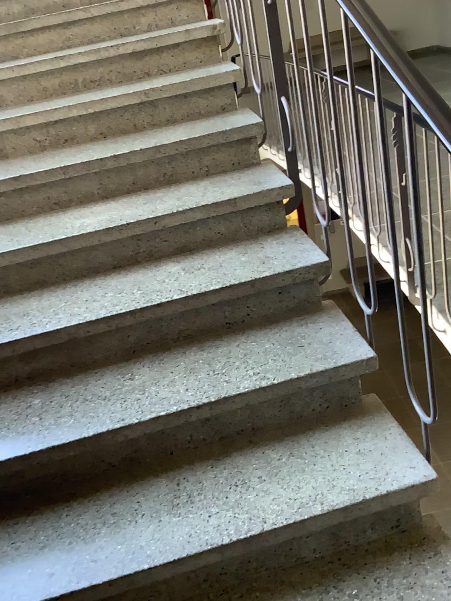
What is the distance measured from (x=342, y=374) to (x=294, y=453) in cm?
24

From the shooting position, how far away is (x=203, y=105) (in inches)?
99.2

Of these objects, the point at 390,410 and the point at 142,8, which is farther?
the point at 142,8

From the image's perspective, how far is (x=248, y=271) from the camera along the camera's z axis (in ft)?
6.21

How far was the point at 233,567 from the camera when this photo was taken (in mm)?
1511

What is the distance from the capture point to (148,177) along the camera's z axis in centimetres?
228

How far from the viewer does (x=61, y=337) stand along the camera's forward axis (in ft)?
6.02

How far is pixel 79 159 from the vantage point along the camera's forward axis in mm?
2294

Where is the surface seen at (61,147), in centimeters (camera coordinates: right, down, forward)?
(-64, -59, 247)

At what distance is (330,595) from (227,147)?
1.49 meters

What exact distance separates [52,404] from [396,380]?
922 mm

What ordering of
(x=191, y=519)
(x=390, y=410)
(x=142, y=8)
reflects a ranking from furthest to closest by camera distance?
(x=142, y=8) > (x=390, y=410) > (x=191, y=519)

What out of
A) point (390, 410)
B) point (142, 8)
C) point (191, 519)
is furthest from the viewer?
point (142, 8)

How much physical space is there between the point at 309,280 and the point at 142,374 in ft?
1.84

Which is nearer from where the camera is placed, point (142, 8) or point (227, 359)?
point (227, 359)

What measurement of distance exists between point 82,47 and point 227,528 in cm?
215

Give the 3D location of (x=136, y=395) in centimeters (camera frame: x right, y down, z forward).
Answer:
(-23, 25, 170)

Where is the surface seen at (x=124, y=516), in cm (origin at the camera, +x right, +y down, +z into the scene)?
(-24, 51, 155)

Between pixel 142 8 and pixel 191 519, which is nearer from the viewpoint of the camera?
pixel 191 519

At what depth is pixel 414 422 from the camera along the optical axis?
1618 millimetres

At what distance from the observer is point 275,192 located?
6.97 ft

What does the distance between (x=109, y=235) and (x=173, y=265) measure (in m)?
0.22

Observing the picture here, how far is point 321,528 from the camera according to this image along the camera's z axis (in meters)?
1.50
